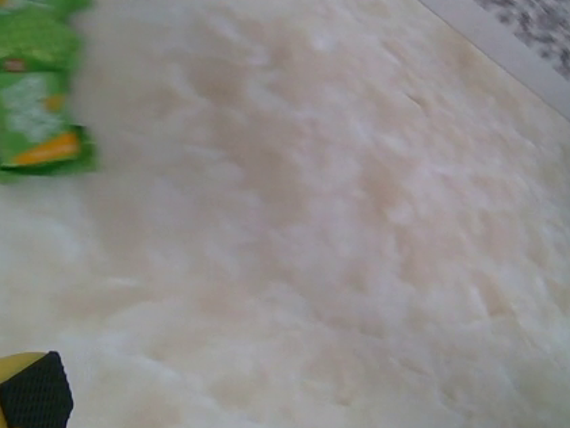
Along the camera's viewing axis, the point at [57, 209] is 0.26 m out.
The image puts the point at [77, 268] at a depth of 0.25 m.
The point at [490, 263] is at a depth of 0.41 m.
The nearer to the camera, of the point at [455, 389] and the point at [85, 359], is the point at [85, 359].
The depth of the point at [42, 221] is 0.25 m.
From the viewpoint of this photo, the point at [77, 171] is 0.27 m away.
Between the point at [57, 209] and the point at [77, 268], the distance is 0.03 m.
The point at [490, 263] and the point at [455, 389] sit about 0.11 m from each other.
